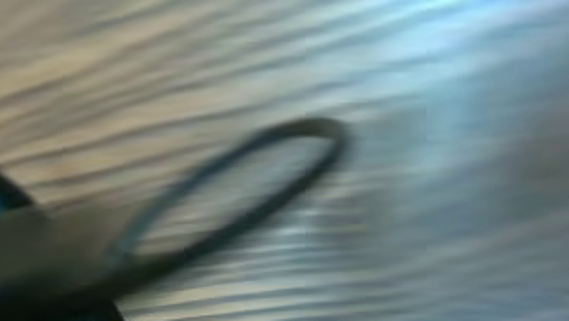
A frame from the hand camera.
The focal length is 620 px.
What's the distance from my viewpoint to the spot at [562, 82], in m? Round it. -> About 0.15 meters
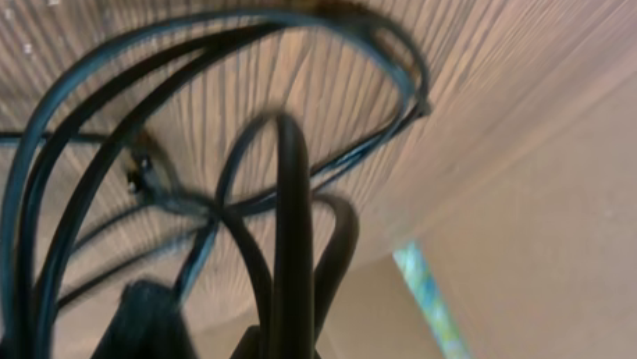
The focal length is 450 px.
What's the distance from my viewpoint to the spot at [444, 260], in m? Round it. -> About 0.93 meters
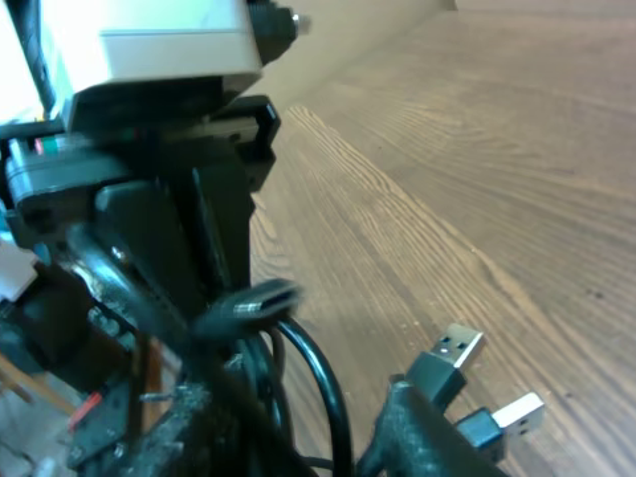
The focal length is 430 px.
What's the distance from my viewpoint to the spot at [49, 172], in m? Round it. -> About 0.13 meters
